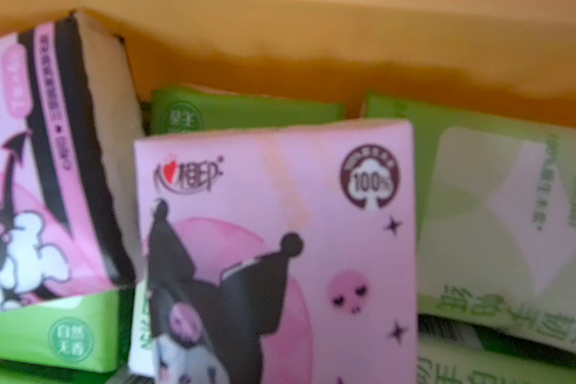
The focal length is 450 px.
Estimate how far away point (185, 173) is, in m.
0.078
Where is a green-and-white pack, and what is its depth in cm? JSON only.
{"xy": [538, 201], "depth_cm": 10.0}
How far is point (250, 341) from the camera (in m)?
0.078
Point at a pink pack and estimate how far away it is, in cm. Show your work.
Pixel: (274, 215)
Edges: (153, 347), (415, 330)
Apparent size = √((415 − 153)² + (347 − 330)²) = 263 px
True size ≈ 4.5 cm
Distance from the camera = focal length × true size / apparent size = 450 × 4.5 / 263 = 7.7 cm
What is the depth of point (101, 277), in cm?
9.3
